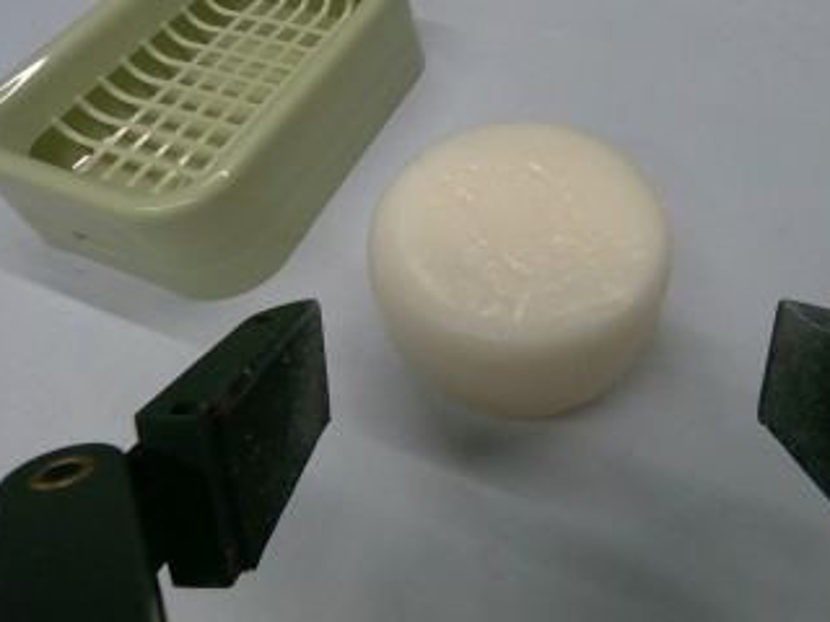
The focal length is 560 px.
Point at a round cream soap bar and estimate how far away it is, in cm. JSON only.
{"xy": [522, 263], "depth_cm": 11.0}
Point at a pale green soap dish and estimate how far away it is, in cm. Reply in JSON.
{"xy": [201, 125], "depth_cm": 16.6}
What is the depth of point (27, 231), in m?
0.168
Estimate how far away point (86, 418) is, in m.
0.136
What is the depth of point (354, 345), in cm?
14.4
